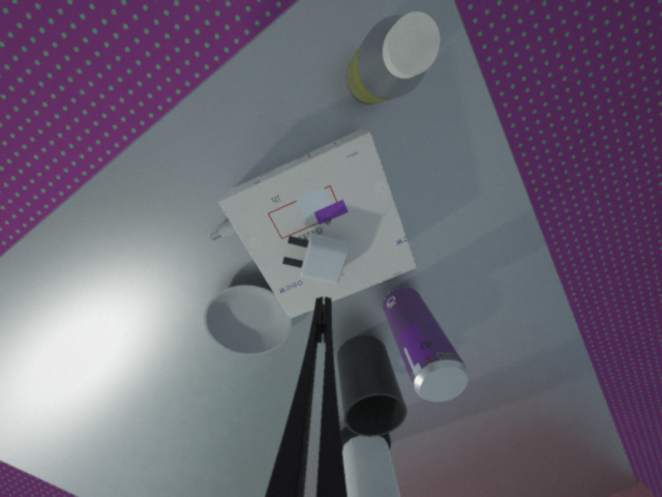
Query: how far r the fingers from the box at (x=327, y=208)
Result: 0.112 m.
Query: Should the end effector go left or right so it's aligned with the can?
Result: Right.
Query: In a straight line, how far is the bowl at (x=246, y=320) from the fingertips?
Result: 0.229 m.
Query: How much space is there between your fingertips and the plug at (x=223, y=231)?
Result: 0.183 m.
